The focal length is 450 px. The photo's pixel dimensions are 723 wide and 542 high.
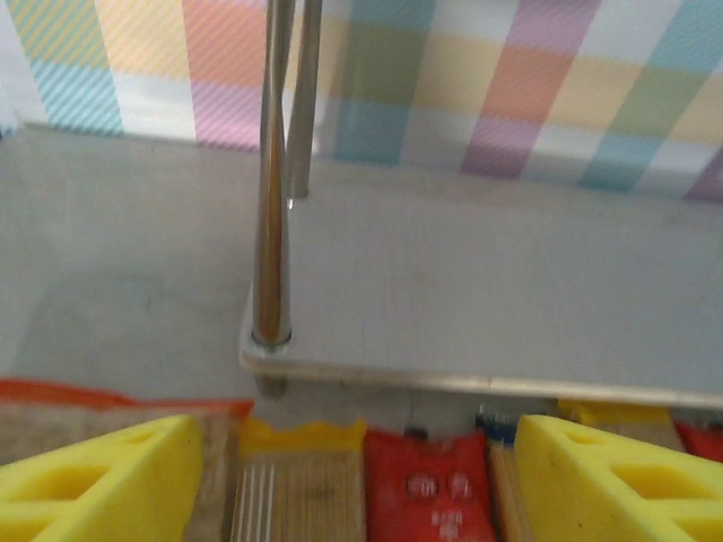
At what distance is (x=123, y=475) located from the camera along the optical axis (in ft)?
0.215

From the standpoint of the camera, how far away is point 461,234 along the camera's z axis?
1.322 ft

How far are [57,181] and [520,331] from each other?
1.589ft

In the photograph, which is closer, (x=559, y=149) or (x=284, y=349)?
(x=284, y=349)

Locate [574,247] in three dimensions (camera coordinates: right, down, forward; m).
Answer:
(0.206, -0.023, 0.414)

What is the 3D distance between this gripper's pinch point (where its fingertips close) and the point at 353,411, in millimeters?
255

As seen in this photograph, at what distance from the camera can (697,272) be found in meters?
0.418

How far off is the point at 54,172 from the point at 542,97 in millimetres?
571

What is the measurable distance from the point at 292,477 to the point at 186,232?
27.2 centimetres

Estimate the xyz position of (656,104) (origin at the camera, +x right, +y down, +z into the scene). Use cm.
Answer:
(38.0, -21.2, 55.2)

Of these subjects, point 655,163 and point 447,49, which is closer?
point 447,49

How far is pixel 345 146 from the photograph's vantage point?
1.881 feet

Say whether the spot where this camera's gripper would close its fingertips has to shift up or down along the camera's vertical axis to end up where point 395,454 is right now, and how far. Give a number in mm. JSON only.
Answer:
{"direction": "down", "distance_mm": 85}

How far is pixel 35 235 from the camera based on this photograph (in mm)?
412

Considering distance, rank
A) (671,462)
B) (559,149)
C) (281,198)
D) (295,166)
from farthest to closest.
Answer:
(559,149) → (295,166) → (281,198) → (671,462)

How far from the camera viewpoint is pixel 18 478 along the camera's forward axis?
0.065 m

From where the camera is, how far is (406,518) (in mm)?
264

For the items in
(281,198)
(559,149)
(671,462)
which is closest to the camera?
(671,462)

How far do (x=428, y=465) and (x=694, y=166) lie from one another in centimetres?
61.5

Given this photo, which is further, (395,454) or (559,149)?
(559,149)

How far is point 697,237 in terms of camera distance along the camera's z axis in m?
0.460

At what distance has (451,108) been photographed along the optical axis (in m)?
0.544

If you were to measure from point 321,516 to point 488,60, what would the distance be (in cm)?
49.0

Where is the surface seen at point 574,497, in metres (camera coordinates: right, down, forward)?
(0.035, 0.036, 0.070)

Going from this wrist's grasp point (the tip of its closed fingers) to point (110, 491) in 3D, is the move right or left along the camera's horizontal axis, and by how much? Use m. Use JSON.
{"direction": "left", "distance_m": 0.035}

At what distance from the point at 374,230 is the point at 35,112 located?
454 millimetres

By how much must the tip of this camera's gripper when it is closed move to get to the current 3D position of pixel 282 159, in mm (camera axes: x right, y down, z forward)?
(-32, -84, 100)
